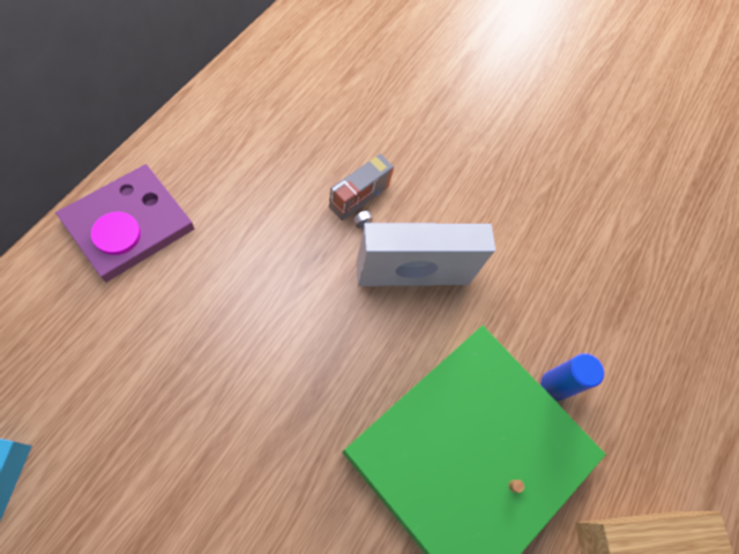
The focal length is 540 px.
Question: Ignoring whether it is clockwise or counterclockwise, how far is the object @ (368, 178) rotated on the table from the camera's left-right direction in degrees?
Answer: 42

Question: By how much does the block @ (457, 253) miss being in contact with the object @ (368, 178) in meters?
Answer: 0.037

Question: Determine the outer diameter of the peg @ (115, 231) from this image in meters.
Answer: 0.032

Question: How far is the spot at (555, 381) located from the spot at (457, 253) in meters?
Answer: 0.113

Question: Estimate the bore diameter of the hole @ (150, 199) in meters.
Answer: 0.012

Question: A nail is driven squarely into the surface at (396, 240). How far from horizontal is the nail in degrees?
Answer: 90

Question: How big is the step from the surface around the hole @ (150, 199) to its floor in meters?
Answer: 0.010

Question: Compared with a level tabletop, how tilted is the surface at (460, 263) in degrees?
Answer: 90

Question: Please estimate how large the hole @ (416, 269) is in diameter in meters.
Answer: 0.031

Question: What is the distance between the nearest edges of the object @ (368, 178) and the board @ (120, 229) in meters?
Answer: 0.106

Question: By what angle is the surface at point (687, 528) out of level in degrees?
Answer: 0

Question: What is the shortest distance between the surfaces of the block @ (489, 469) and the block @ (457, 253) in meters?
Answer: 0.040

